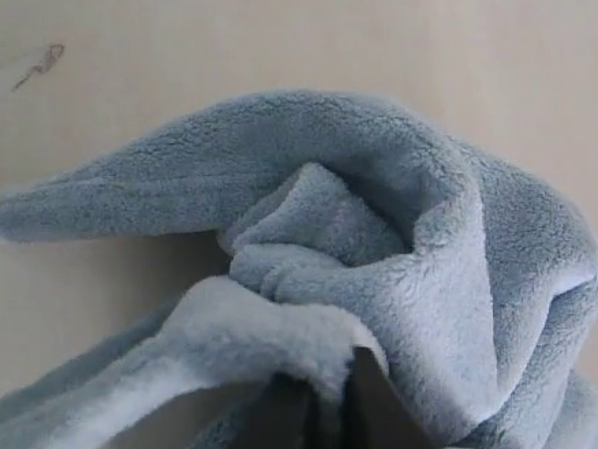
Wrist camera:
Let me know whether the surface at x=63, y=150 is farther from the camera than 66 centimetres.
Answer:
no
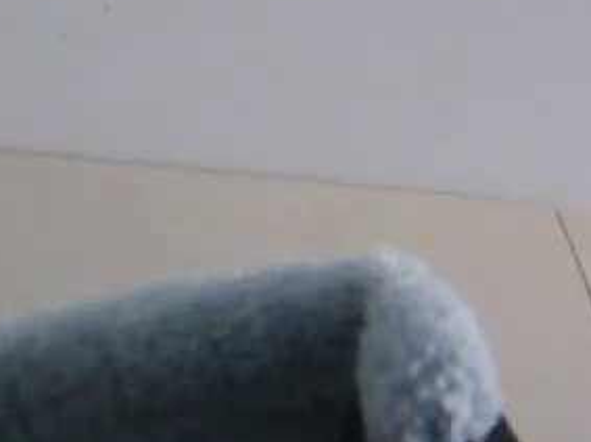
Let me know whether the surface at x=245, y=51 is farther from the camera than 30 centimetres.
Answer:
yes
